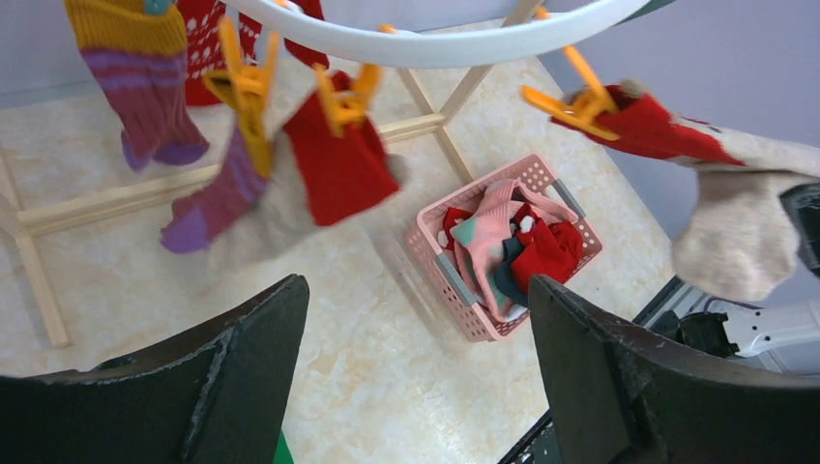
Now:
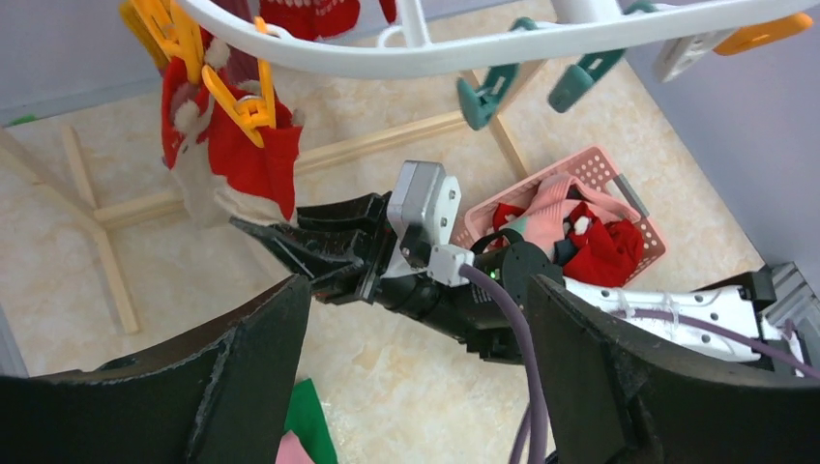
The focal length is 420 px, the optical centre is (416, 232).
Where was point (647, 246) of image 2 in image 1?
[586, 245]
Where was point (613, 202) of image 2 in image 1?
[553, 204]
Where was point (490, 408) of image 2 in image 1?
[450, 407]
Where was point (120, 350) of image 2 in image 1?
[44, 366]
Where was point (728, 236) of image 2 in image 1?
[654, 238]
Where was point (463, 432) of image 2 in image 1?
[424, 433]
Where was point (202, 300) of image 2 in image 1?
[143, 308]
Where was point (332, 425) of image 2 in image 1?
[289, 436]
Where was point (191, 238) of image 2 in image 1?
[132, 244]
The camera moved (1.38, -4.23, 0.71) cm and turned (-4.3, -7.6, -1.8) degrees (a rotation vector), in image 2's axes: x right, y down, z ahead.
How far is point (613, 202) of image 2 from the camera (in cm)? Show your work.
Match in image 1: (553, 204)
Lens distortion: small
Without the rotation = (553, 204) rotated by (4.3, 7.6, 1.8) degrees = (621, 175)
Parallax in y = 175 - 202 = -27 px
Pixels from centre = 175 - 232 = -57 px
Depth = (focal length * move down - pixels from centre * move ahead) / parallax = (420 * (-4.23) - (-57) * 0.71) / (-27) = (-1776.6 - (-40.47)) / (-27) = -1736.13 / (-27) = 64.3 cm
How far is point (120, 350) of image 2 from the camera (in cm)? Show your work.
Match in image 1: (44, 366)
Lens distortion: small
Without the rotation = (44, 366) rotated by (4.3, 7.6, 1.8) degrees = (136, 311)
Parallax in y = 311 - 350 = -39 px
Pixels from centre = 311 - 232 = 79 px
Depth = (focal length * move down - pixels from centre * move ahead) / parallax = (420 * (-4.23) - 79 * 0.71) / (-39) = (-1776.6 - 56.09) / (-39) = -1832.69 / (-39) = 47.0 cm
